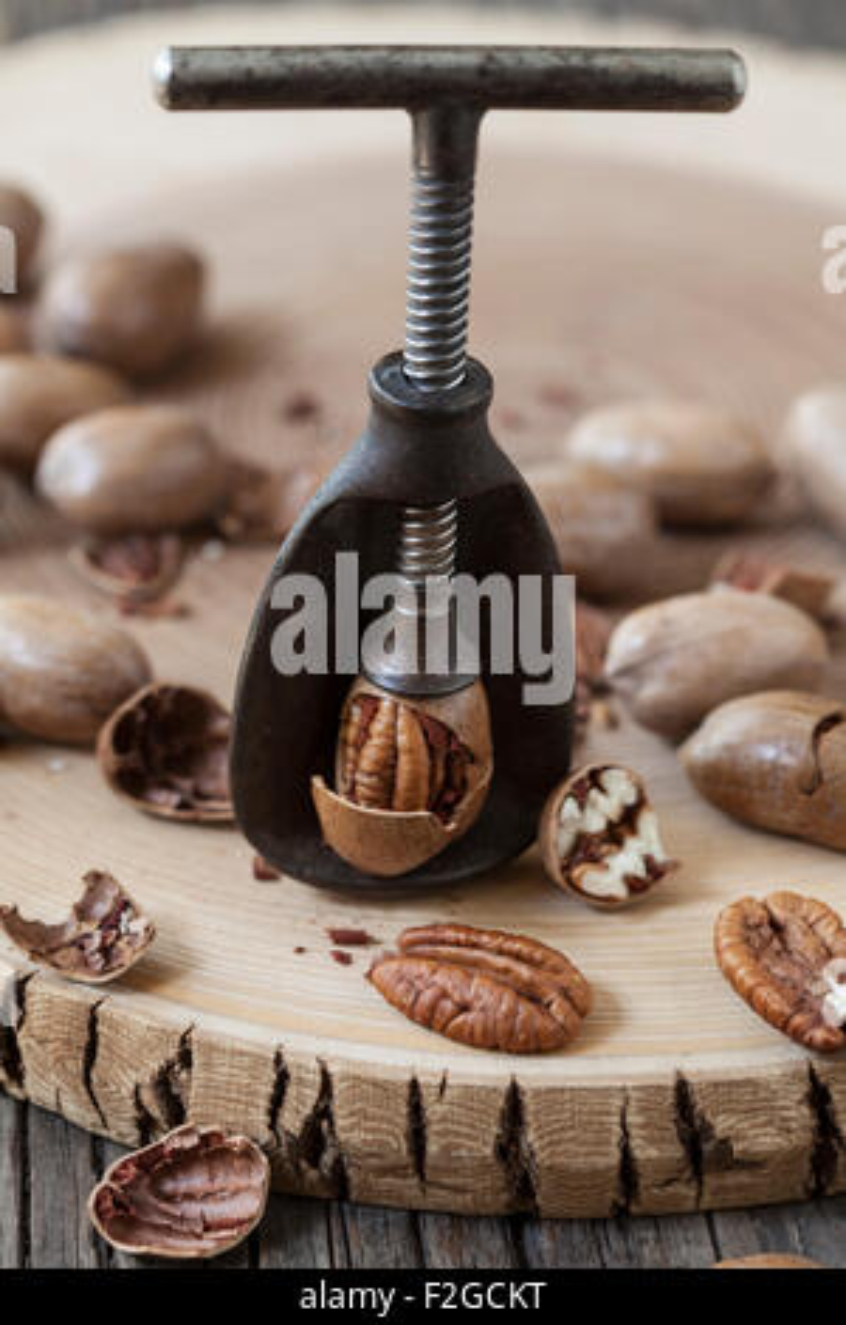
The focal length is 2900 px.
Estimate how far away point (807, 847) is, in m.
0.511
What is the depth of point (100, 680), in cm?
52.6
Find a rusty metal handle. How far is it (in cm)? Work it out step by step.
Pixel: (449, 80)
Edge pixels: (156, 74), (743, 80)
Apparent size = √((743 − 156)² + (80 − 74)²) = 587 px
True size ≈ 8.9 cm
Depth = focal length × true size ÷ apparent size = 2900 × 8.9 ÷ 587 = 44.0 cm
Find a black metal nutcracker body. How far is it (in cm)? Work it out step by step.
Pixel: (418, 427)
Edge pixels: (368, 883), (469, 46)
Apparent size = √((469 − 368)² + (883 − 46)²) = 843 px
True size ≈ 13.4 cm
Depth = focal length × true size ÷ apparent size = 2900 × 13.4 ÷ 843 = 46.1 cm
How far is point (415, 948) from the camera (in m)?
0.485
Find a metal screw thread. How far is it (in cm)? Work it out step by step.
Pixel: (435, 345)
Edge pixels: (424, 587), (441, 181)
Apparent size = √((441 − 424)² + (587 − 181)²) = 406 px
True size ≈ 6.3 cm
Depth = focal length × true size ÷ apparent size = 2900 × 6.3 ÷ 406 = 45.0 cm
